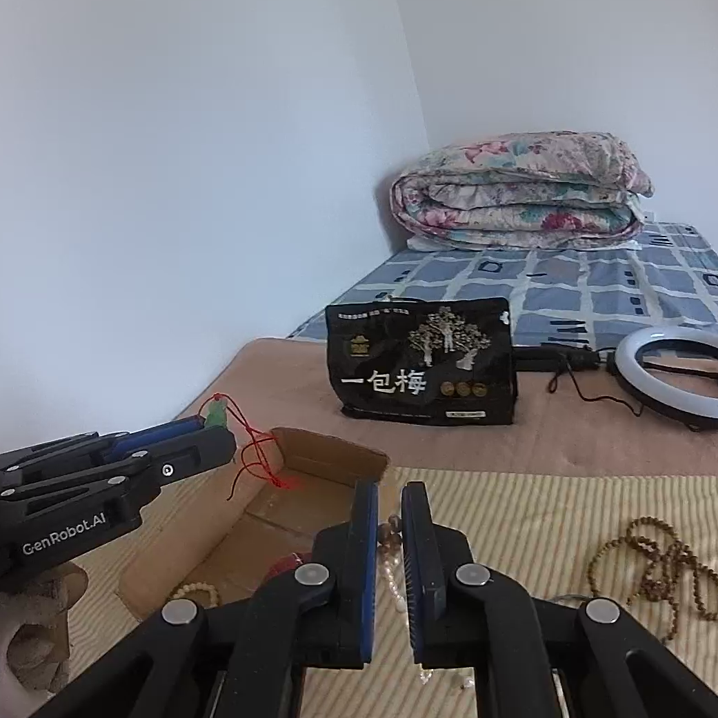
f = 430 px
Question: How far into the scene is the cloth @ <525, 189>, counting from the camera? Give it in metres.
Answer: 1.026

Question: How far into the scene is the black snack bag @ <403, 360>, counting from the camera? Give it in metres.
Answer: 0.521

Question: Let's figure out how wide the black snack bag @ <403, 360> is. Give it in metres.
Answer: 0.152

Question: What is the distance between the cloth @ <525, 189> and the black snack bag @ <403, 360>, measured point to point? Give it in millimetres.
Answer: 796

